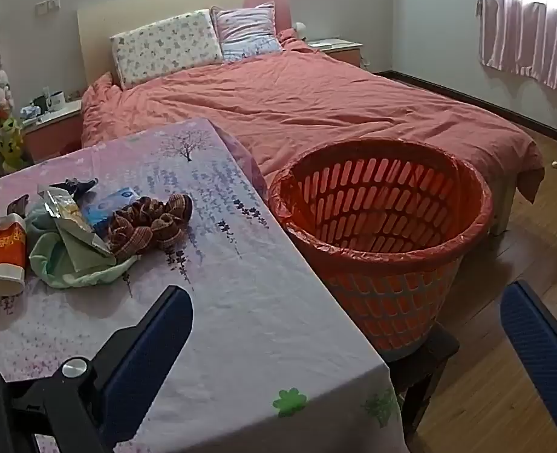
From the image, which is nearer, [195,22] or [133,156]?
[133,156]

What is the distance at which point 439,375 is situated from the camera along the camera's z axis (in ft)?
1.975

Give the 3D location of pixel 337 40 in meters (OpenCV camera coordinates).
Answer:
(0.436, -1.485, 2.690)

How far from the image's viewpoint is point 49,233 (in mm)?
360

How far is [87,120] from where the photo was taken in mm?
1592

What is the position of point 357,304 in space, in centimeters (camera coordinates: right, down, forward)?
(8.4, 8.7, 39.7)

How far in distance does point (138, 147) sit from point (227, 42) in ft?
6.110

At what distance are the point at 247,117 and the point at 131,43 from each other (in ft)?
3.797

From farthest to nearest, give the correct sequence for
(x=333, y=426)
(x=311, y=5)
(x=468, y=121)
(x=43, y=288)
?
(x=311, y=5), (x=468, y=121), (x=43, y=288), (x=333, y=426)

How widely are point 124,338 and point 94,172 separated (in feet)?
1.747

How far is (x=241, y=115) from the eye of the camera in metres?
1.393

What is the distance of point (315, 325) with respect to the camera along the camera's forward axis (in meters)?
0.281

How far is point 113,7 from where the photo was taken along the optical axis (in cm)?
187.2

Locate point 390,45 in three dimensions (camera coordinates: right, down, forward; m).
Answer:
(0.983, -1.654, 3.000)

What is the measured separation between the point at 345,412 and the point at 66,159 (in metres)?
0.605

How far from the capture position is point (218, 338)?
11.07 inches

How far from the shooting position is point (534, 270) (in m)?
1.155

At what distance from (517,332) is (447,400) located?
38.00 inches

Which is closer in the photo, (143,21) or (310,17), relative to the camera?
(143,21)

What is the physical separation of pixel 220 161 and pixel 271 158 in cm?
57.1

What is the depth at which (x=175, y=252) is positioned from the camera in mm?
369

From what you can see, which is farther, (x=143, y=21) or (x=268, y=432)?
(x=143, y=21)

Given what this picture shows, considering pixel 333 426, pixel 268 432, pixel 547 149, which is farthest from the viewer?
pixel 547 149
